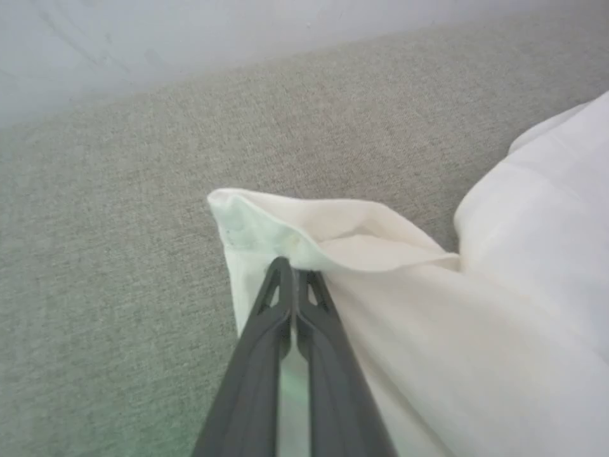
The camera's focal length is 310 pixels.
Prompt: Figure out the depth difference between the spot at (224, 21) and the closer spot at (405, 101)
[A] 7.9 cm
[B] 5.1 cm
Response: A

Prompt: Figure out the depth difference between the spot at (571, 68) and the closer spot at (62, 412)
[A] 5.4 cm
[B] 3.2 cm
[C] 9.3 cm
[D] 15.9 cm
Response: C

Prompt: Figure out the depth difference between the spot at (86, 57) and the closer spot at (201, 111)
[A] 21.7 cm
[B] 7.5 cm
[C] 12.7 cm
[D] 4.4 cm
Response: B

